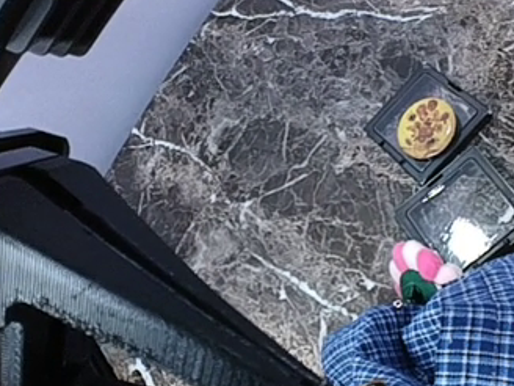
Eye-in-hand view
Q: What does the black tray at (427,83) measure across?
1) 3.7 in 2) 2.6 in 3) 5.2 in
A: 2
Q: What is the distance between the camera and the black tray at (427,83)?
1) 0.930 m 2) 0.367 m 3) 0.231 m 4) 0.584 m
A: 2
